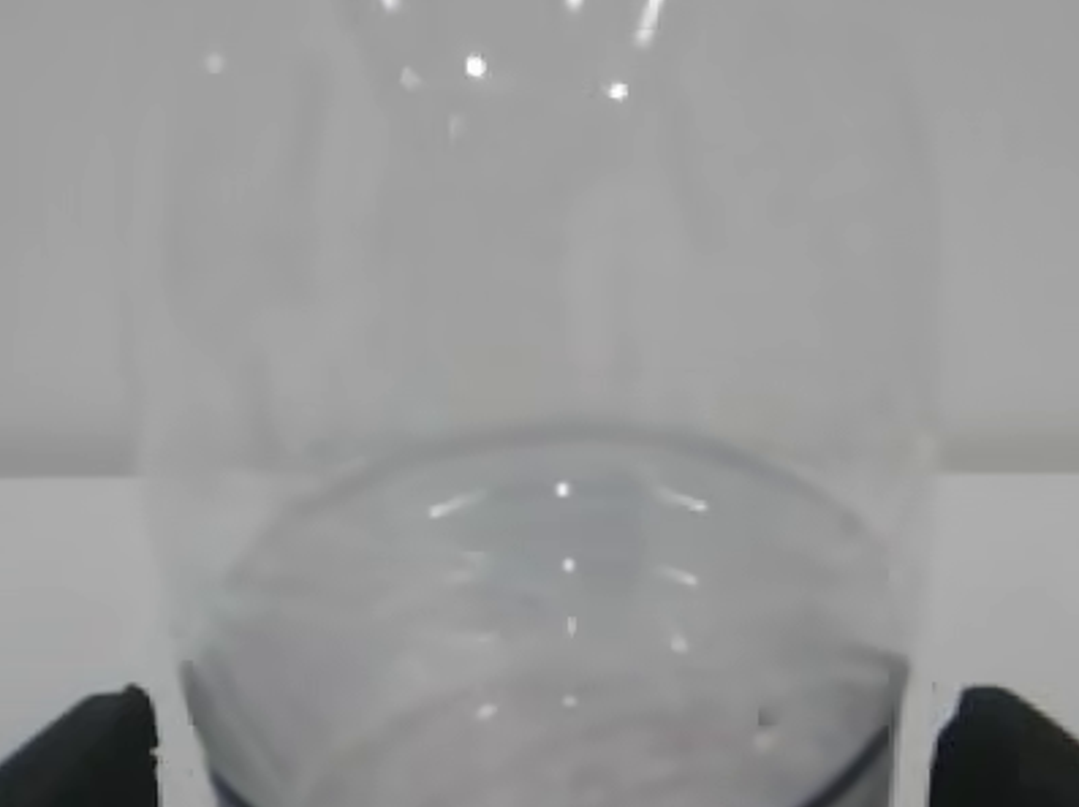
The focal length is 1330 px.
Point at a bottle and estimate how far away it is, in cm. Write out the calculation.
Location: (536, 305)
Opposite edges: (150, 508), (922, 508)
Span in the image = 922 - 150 = 772 px
Physical span ≈ 19.4 cm
Distance = focal length × physical span / span in the image = 1330 × 19.4 / 772 = 33.4 cm
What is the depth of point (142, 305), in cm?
35.4
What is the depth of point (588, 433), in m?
0.361
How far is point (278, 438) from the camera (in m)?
0.370
